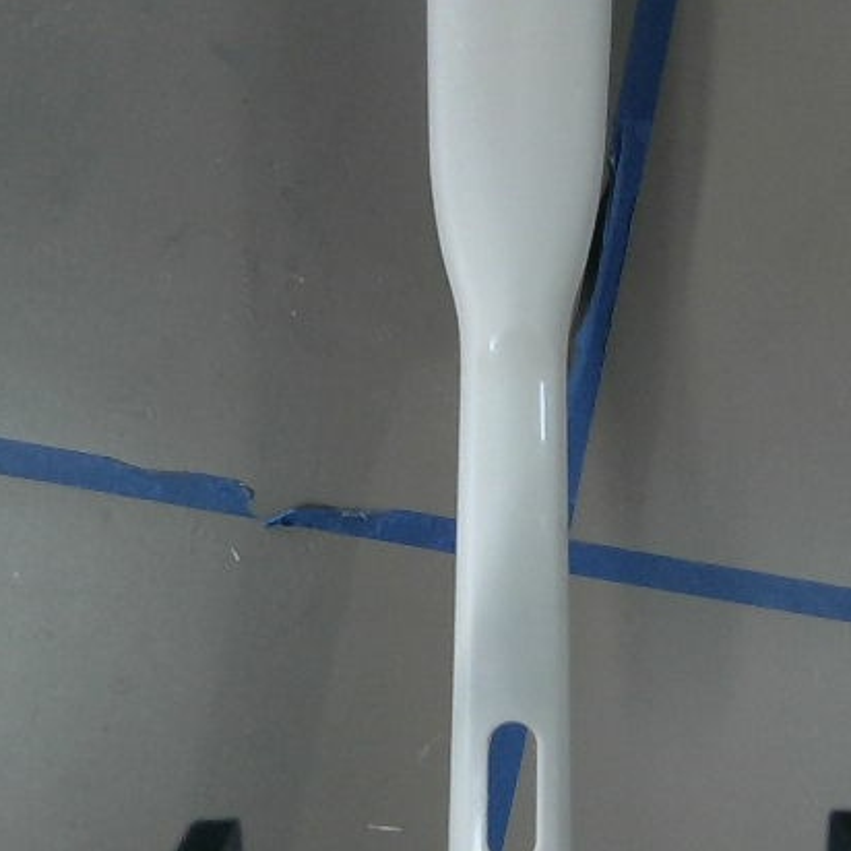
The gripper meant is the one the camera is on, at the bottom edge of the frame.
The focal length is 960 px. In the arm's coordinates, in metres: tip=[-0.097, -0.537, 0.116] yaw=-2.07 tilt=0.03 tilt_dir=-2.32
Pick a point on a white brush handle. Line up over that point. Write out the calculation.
White brush handle: pixel (517, 60)
Where the gripper would land: (491, 654)
Offset right in the picture ≈ 0.003 m
Offset up in the picture ≈ 0.143 m
Picture right, in the arm's axes = (cos(yaw), sin(yaw)) = (cos(-2.07), sin(-2.07)) = (-0.479, -0.878)
Picture up, in the arm's axes = (-sin(yaw), cos(yaw)) = (0.878, -0.479)
Move = offset right × picture right + offset up × picture up = 0.003 × (-0.479, -0.878) + 0.143 × (0.878, -0.479) = (0.124, -0.071) m
Target = tip + move = (-0.097, -0.537) + (0.124, -0.071) = (0.027, -0.608) m
Length of the move = √(0.124² + (-0.071)²) = 0.143 m
Already lined up (within 0.02 m)? 0.143 ≥ 0.02, so no
